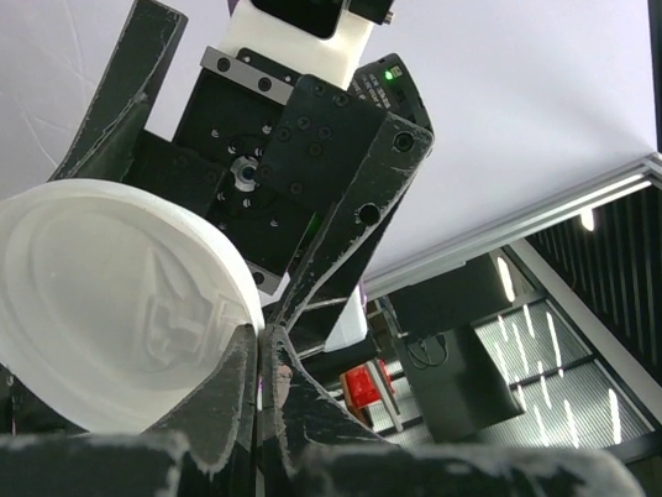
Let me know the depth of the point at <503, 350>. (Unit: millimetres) Approximately 4874mm.
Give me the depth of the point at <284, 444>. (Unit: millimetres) The depth is 68mm.
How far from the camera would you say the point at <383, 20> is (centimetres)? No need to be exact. Close to 22cm.
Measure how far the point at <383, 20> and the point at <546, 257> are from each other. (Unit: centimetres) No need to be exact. About 512cm.
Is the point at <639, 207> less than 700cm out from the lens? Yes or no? yes
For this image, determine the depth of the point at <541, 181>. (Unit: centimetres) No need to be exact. Around 87cm.
